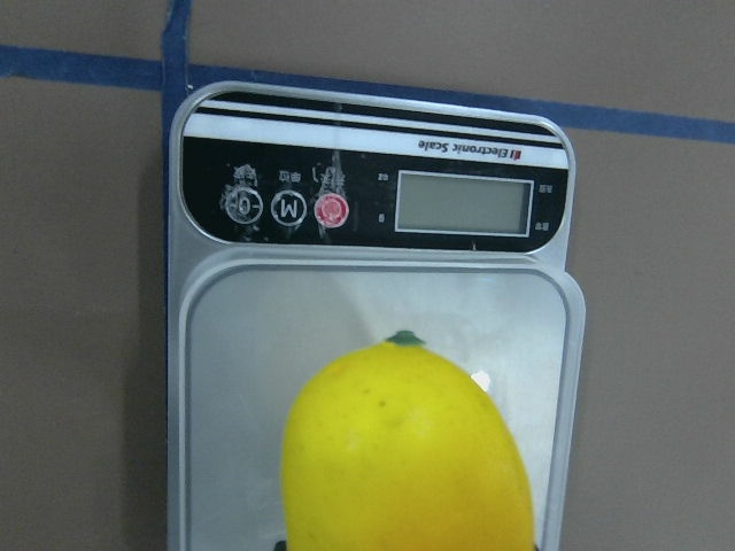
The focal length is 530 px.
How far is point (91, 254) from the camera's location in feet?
0.603

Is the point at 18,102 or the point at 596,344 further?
the point at 596,344

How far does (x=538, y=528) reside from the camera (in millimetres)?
226

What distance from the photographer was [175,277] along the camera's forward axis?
0.576 ft

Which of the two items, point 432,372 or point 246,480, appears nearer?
point 432,372

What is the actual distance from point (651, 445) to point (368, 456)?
0.643ft

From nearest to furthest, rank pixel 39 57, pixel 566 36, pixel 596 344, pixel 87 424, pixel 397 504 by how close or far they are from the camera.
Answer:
1. pixel 397 504
2. pixel 39 57
3. pixel 87 424
4. pixel 566 36
5. pixel 596 344

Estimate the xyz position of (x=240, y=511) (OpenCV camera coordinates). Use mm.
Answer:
(-43, 79, 179)

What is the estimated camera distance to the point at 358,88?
19.8 cm

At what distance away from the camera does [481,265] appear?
19.1 cm

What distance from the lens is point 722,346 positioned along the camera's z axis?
10.54 inches

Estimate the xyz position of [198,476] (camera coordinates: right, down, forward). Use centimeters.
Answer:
(-5.5, 6.5, 17.3)

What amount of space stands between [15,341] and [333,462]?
0.122 m

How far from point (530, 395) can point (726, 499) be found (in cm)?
17.1

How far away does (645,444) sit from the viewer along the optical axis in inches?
10.44

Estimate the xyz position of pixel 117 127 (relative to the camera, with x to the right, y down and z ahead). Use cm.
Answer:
(-8.4, -5.0, 17.9)

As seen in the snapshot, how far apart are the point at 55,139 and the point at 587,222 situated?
0.209 metres

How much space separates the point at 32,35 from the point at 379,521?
0.591ft

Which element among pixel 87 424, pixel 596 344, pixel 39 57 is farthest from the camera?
pixel 596 344

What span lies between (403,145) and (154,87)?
8.7 centimetres

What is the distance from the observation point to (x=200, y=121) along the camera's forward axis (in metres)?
0.169

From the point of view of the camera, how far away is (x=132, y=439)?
0.198m

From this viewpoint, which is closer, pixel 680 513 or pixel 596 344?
pixel 596 344
